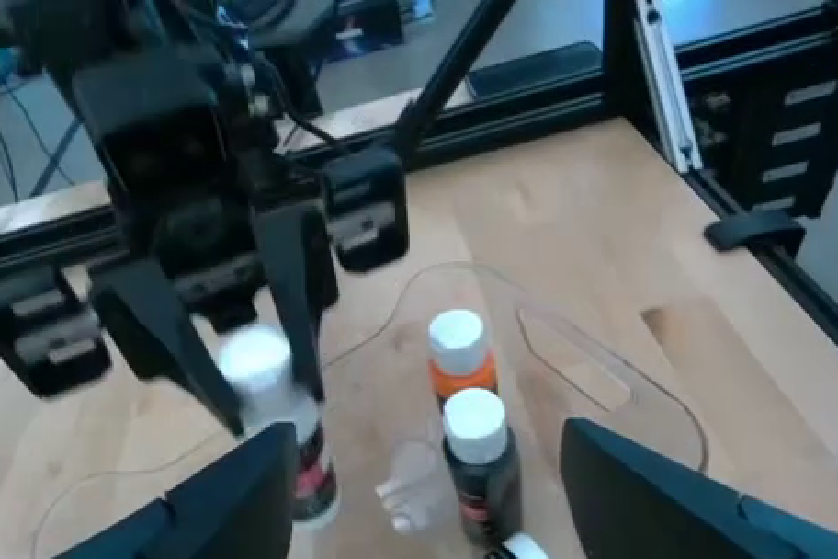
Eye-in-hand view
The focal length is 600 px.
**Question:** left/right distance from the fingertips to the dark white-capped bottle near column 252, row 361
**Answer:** 51 millimeters left

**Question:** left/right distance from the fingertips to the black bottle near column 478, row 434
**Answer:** 34 millimeters right

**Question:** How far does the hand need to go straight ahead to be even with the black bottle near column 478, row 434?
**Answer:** 122 millimeters

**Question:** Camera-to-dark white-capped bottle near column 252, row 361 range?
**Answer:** 207 millimeters

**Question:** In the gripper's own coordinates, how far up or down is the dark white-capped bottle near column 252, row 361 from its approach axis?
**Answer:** 23 millimeters down

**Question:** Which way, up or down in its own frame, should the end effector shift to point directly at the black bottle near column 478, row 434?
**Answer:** down

